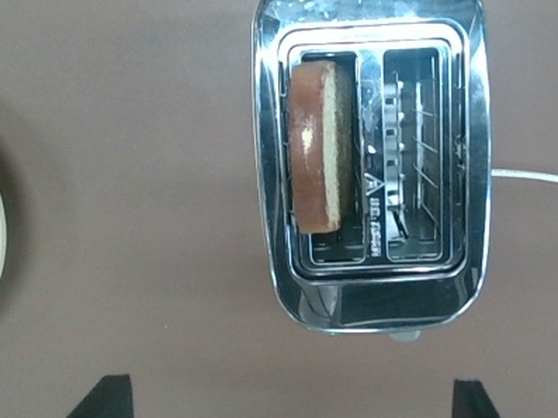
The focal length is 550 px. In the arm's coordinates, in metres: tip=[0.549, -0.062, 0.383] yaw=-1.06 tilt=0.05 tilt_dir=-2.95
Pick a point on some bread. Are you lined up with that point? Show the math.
Bread: at (319, 135)
Spot straight below the gripper: (319, 230)
Offset right in the picture ≈ 0.003 m
Offset up in the picture ≈ 0.068 m
Picture right, in the arm's axes = (cos(yaw), sin(yaw)) = (cos(-1.06), sin(-1.06)) = (0.489, -0.872)
Picture up, in the arm's axes = (-sin(yaw), cos(yaw)) = (0.872, 0.489)
Move = offset right · picture right + offset up · picture up = 0.003 · (0.489, -0.872) + 0.068 · (0.872, 0.489) = (0.061, 0.031) m
Target = tip + move = (0.549, -0.062) + (0.061, 0.031) = (0.610, -0.031) m
Distance to move = √(0.061² + 0.031²) = 0.068 m
Lined up (within 0.02 m)? 0.068 ≥ 0.02, so no
